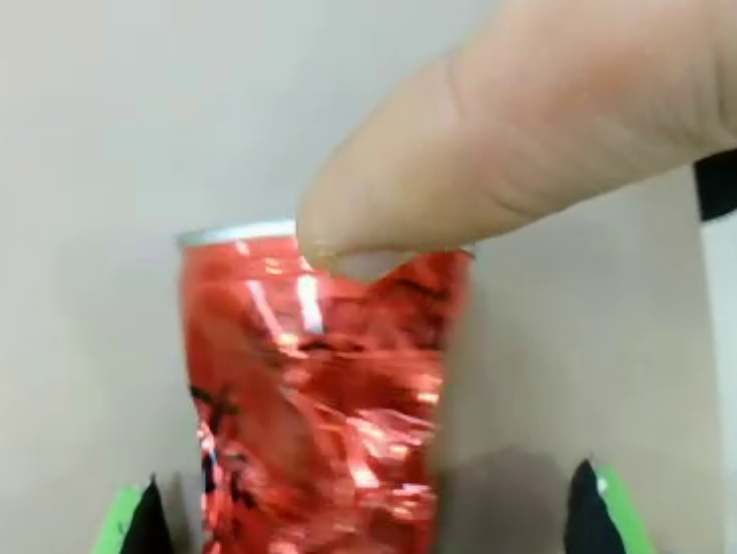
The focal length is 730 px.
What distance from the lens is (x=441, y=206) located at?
0.330ft

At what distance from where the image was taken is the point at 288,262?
0.114 metres

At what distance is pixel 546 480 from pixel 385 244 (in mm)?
67

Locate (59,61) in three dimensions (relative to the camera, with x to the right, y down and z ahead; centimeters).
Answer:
(-6.9, -4.9, 15.1)

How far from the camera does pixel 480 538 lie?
14.3 cm

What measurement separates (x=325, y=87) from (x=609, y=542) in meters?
0.103

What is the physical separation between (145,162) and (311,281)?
5.8 cm

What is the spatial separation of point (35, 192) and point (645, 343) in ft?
0.441

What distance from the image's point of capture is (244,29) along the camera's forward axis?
15.1 cm

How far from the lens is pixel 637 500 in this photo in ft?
0.471

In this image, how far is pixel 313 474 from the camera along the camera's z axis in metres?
0.109

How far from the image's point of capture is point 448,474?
144 millimetres

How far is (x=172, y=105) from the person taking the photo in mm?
150

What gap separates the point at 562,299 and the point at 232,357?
7.0 centimetres

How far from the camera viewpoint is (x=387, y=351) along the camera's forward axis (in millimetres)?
112

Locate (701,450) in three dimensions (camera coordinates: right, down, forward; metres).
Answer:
(0.072, 0.036, 0.144)

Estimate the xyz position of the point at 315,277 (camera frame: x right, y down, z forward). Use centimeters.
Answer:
(-0.8, 0.0, 11.3)

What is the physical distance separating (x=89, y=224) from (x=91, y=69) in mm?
35
